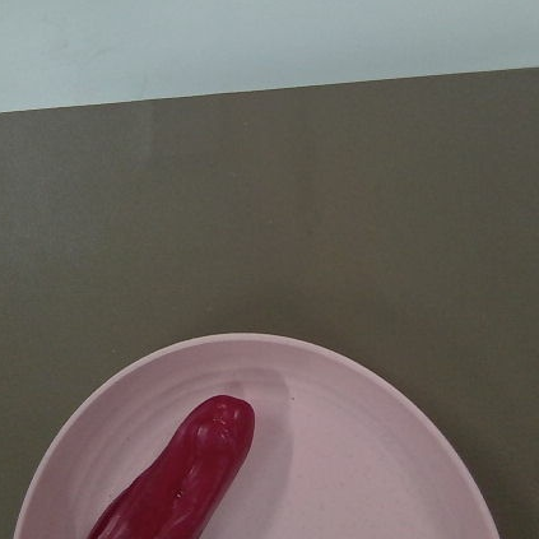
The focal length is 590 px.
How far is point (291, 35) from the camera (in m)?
0.418
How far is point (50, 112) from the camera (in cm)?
33.7
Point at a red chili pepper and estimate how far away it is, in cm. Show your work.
Position in the image: (184, 477)
Endpoints: (155, 460), (213, 510)
Size in pixels = √((213 - 155)² + (510 - 460)²) = 77 px
True size ≈ 3.1 cm
Distance = focal length × true size / size in pixels = 590 × 3.1 / 77 = 23.8 cm
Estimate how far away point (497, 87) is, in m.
0.279
